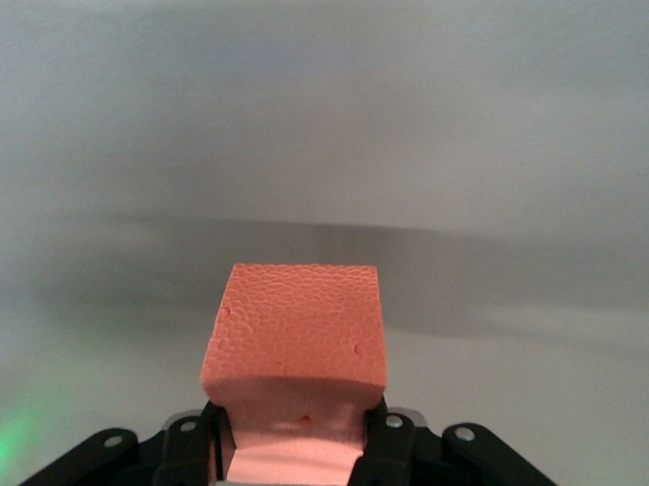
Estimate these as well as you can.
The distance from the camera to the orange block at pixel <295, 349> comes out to 12.4 cm.
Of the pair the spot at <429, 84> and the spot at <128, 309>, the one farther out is the spot at <128, 309>.
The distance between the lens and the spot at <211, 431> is 11.7 cm.
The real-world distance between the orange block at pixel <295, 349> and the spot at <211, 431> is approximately 3.4 cm.
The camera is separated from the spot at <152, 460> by 10.6 cm.
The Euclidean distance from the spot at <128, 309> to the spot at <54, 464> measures 17.5 cm.
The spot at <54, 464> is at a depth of 9.8 cm.
